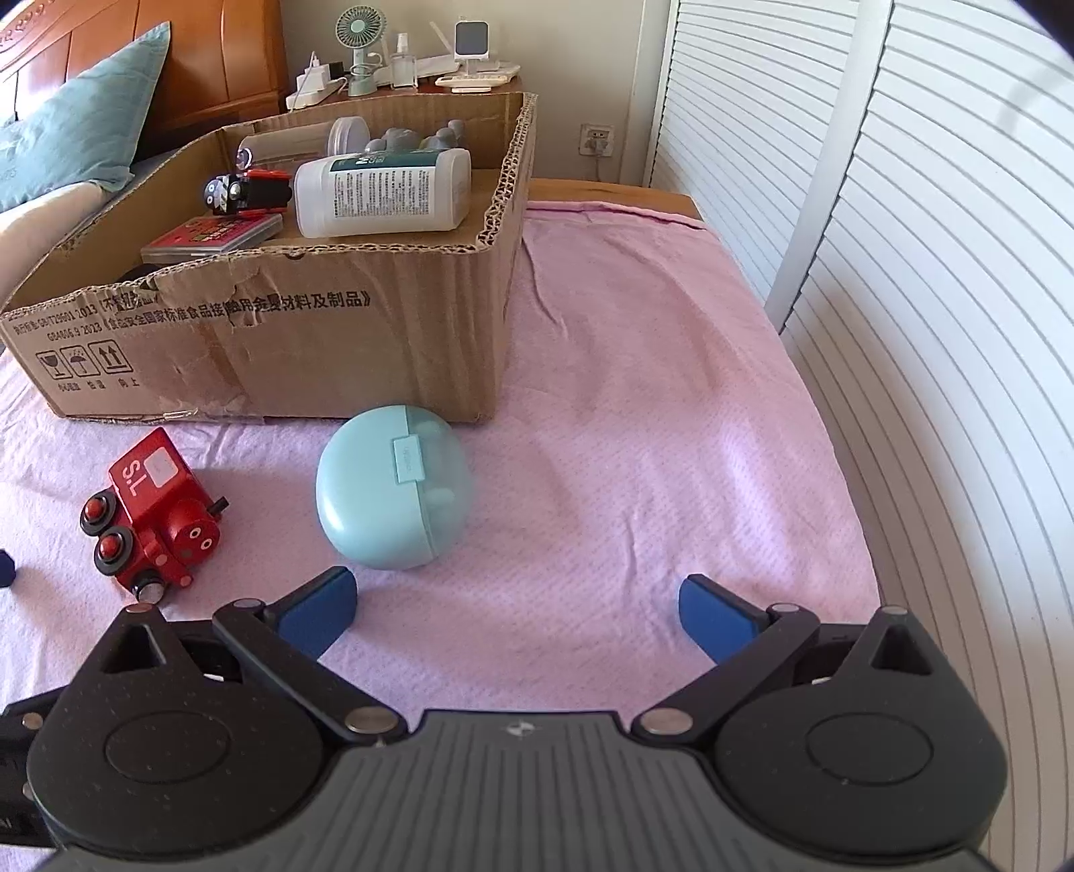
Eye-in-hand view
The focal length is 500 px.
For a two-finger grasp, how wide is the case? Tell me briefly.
That'd be about 2.0 in.
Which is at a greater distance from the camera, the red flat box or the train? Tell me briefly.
My answer is the red flat box.
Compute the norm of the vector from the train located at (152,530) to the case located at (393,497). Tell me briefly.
Around 3.4 in, point to point.
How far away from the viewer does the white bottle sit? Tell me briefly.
8.3 in from the camera.
